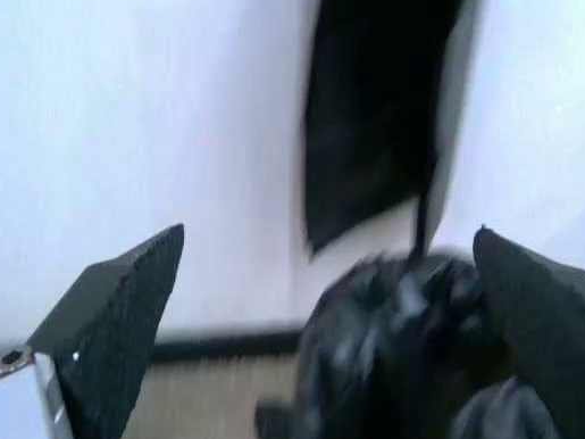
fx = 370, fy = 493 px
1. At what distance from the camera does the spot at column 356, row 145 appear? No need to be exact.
Maybe 38 centimeters.
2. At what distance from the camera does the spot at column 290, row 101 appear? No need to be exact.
Maybe 40 centimeters.
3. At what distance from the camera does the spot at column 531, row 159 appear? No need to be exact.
Maybe 50 centimeters.
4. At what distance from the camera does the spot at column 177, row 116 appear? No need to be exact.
Maybe 38 centimeters.
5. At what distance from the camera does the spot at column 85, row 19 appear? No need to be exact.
Maybe 33 centimeters.
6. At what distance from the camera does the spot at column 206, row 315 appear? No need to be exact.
Maybe 52 centimeters.
